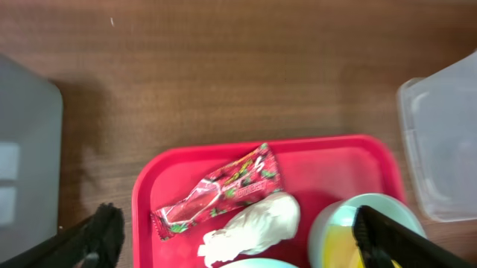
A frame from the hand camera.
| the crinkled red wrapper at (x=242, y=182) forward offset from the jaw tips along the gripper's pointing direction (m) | 0.130 |
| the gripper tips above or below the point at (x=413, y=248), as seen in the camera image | above |
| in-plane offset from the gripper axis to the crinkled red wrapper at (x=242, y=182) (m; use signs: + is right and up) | 0.004, -0.081 |
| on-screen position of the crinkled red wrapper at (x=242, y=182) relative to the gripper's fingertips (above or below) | above |
